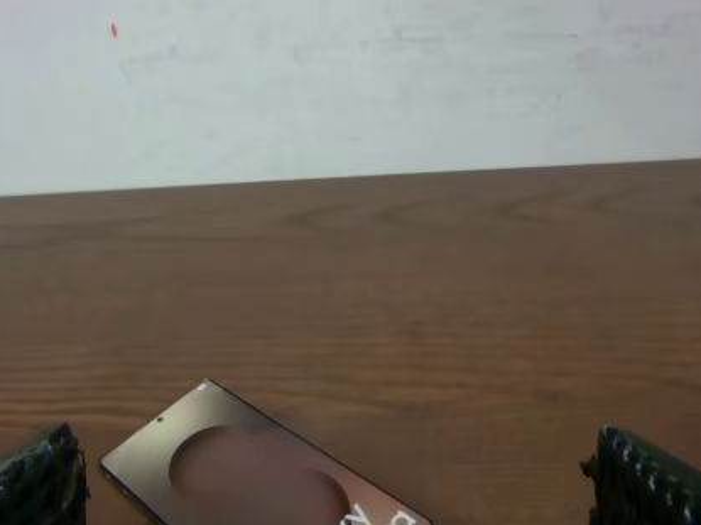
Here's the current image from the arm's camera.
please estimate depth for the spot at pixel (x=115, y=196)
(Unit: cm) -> 60 cm, roughly.
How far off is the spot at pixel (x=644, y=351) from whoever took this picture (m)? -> It's roughly 0.36 m from the lens.
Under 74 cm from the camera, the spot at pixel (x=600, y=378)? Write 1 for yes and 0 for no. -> 1
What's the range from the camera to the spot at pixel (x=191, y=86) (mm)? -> The depth is 561 mm.
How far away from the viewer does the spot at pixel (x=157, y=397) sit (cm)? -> The depth is 34 cm.
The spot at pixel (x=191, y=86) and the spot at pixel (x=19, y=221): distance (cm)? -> About 23 cm apart.
